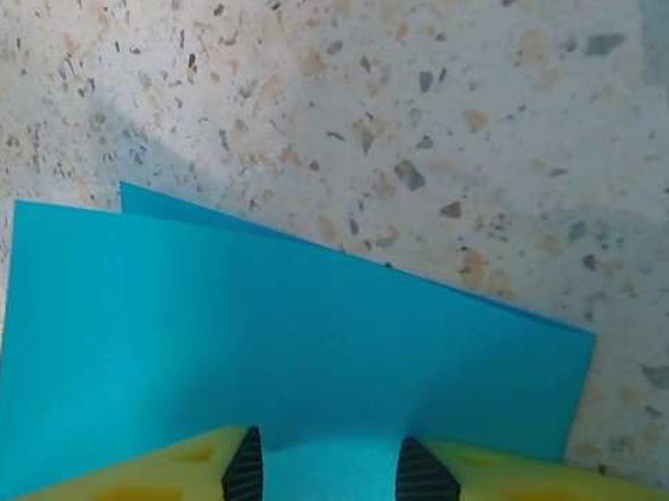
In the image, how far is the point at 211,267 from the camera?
0.327ft

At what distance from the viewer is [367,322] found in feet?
0.279

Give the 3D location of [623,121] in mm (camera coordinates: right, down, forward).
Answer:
(32, -14, 60)

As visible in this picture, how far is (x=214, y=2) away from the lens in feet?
0.287

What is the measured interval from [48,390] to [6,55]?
0.081 metres

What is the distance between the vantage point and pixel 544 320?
2.81 inches

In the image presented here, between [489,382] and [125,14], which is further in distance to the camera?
[125,14]

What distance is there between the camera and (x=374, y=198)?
3.19 inches

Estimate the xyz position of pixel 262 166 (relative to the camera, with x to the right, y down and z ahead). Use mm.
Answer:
(-12, -14, 92)

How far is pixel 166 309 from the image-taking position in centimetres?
10.8

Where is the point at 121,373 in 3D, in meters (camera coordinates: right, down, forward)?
(-0.046, 0.027, 0.119)

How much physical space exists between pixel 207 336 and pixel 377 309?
0.037m

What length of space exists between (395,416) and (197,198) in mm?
53

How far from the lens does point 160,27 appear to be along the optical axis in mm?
96

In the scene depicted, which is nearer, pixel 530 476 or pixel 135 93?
pixel 530 476

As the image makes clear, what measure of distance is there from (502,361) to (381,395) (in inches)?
0.82

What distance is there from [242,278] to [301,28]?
42 mm

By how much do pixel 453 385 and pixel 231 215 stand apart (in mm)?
48

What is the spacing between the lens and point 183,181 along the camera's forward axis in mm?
104

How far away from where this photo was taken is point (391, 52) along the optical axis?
0.239 ft

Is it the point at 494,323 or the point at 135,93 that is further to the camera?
the point at 135,93
